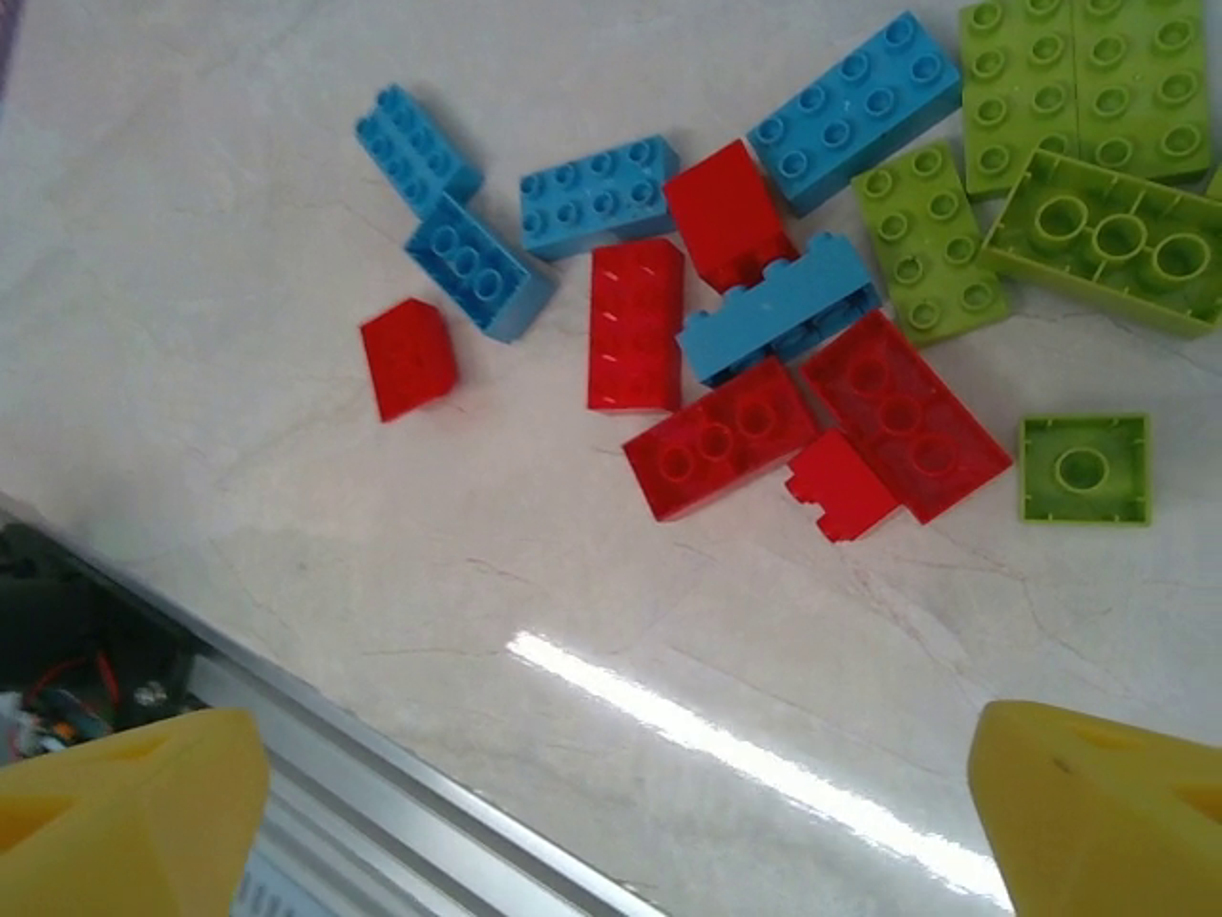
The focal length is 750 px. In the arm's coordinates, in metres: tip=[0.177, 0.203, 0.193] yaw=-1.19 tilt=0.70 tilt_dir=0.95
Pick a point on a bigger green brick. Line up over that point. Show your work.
Bigger green brick: pixel (913, 201)
Going straight down, the gripper lands at: (835, 616)
Offset right in the picture ≈ 0.034 m
Offset up in the picture ≈ 0.137 m
Picture right, in the arm's axes = (cos(yaw), sin(yaw)) = (cos(-1.19), sin(-1.19)) = (0.372, -0.928)
Picture up, in the arm's axes = (-sin(yaw), cos(yaw)) = (0.928, 0.372)
Move = offset right × picture right + offset up × picture up = 0.034 × (0.372, -0.928) + 0.137 × (0.928, 0.372) = (0.140, 0.019) m
Target = tip + move = (0.177, 0.203) + (0.140, 0.019) = (0.317, 0.222) m
Distance to move = √(0.140² + 0.019²) = 0.141 m
Lined up already (within 0.02 m)? 0.141 ≥ 0.02, so no
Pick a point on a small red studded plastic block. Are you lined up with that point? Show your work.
Small red studded plastic block: pixel (739, 430)
Going straight down, the gripper lands at: (835, 616)
Offset right in the picture ≈ -0.026 m
Offset up in the picture ≈ 0.064 m
Picture right, in the arm's axes = (cos(yaw), sin(yaw)) = (cos(-1.19), sin(-1.19)) = (0.372, -0.928)
Picture up, in the arm's axes = (-sin(yaw), cos(yaw)) = (0.928, 0.372)
Move = offset right × picture right + offset up × picture up = -0.026 × (0.372, -0.928) + 0.064 × (0.928, 0.372) = (0.050, 0.048) m
Target = tip + move = (0.177, 0.203) + (0.050, 0.048) = (0.227, 0.251) m
Distance to move = √(0.050² + 0.048²) = 0.069 m
Lined up (within 0.02 m)? 0.069 ≥ 0.02, so no
